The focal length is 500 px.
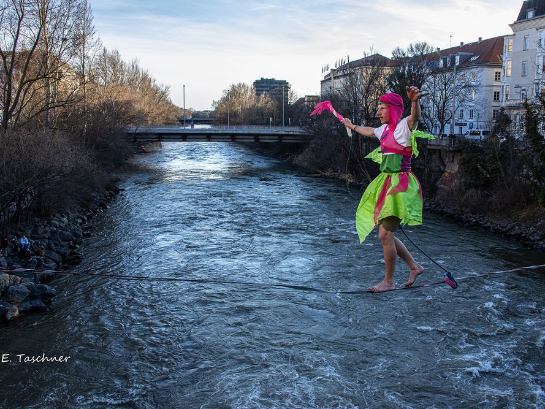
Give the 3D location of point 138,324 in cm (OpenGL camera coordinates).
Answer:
(-265, -237, -1001)

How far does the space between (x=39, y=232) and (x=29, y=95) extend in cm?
865

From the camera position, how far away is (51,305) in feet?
35.9

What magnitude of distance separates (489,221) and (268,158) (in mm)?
34491

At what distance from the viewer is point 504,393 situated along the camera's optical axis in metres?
7.54

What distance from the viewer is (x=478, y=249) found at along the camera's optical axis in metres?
15.8

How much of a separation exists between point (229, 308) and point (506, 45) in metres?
41.9

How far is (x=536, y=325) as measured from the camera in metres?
9.76

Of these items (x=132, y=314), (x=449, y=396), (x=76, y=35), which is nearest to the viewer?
(x=449, y=396)

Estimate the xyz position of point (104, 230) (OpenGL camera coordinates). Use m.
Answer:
(-6.18, -0.95, -18.71)

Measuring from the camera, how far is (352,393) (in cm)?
752

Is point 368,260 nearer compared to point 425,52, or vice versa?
point 368,260

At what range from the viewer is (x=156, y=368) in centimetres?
838

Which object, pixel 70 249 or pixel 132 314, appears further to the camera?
pixel 70 249

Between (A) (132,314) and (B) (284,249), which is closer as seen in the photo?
(A) (132,314)

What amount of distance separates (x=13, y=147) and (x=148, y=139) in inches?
1287

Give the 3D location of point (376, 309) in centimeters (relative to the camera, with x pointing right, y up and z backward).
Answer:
(219, -221, -1053)

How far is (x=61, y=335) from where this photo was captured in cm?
954

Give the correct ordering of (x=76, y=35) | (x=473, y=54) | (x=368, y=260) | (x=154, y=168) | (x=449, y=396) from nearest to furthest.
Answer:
(x=449, y=396) < (x=368, y=260) < (x=76, y=35) < (x=154, y=168) < (x=473, y=54)

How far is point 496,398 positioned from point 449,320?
2.62 m

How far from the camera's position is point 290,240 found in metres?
16.5

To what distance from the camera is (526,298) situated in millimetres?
11187

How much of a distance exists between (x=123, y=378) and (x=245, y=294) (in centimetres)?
393
